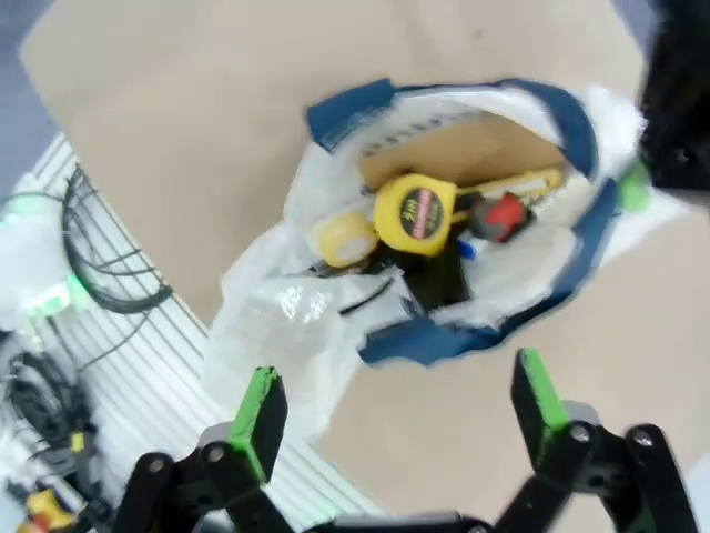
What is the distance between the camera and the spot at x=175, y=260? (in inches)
about 15.2 inches
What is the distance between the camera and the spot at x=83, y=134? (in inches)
about 13.6 inches
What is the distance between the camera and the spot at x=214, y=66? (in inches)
about 13.8 inches
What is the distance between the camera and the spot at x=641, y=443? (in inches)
about 3.1 inches
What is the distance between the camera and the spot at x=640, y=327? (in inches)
about 17.3 inches
